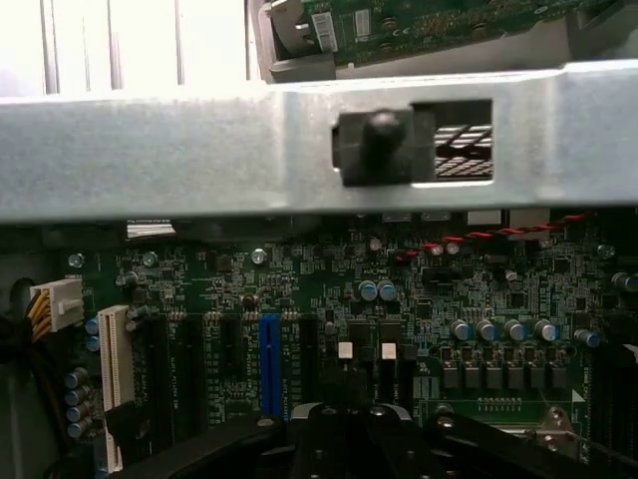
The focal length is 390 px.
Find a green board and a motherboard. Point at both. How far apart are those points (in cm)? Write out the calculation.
Green board: pixel (364, 32), depth ≈ 16.2 cm
Motherboard: pixel (364, 309), depth ≈ 19.9 cm
Difference across the image ≈ 12.1 cm
Depth difference = 19.9 − 16.2 = 3.7 cm
Straight-line distance = √(difference across the image² + depth difference²) = √(12.1² + 3.7²) = 12.7 cm
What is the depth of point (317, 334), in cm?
19.8
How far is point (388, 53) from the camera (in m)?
0.184
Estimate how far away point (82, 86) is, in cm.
22.1
